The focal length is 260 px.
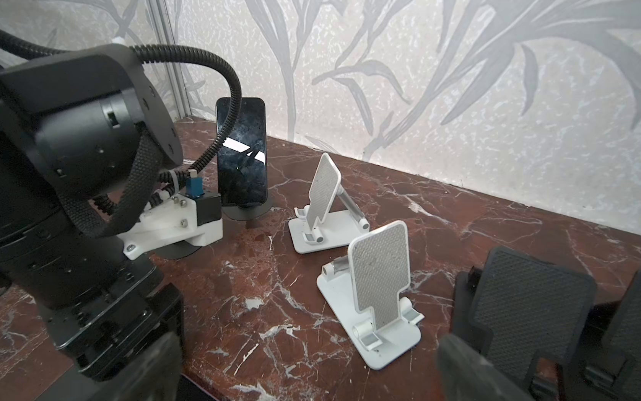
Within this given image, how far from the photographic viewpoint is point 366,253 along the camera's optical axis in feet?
0.733

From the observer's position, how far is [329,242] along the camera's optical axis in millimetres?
358

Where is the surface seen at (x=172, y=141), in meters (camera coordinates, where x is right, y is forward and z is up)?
(-0.100, 0.167, 0.037)

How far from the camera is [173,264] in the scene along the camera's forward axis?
329 millimetres

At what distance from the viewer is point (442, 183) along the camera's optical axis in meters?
0.501

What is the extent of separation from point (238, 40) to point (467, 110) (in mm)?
521

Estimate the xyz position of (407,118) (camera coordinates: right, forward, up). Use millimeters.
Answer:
(170, 519, 151)

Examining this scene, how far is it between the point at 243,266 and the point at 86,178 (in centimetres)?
21.8

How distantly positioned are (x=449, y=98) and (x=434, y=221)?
0.703 ft

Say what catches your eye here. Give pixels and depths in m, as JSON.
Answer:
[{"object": "round stand", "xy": [247, 212], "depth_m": 0.414}]

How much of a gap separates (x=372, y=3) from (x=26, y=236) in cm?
53.3

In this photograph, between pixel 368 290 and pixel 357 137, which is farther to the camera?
pixel 357 137

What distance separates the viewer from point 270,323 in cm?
27.5

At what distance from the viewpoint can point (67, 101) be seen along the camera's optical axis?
0.123 metres

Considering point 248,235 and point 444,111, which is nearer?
point 248,235

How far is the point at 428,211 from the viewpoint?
434mm

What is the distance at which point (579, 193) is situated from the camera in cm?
45.0

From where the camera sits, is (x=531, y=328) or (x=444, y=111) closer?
(x=531, y=328)
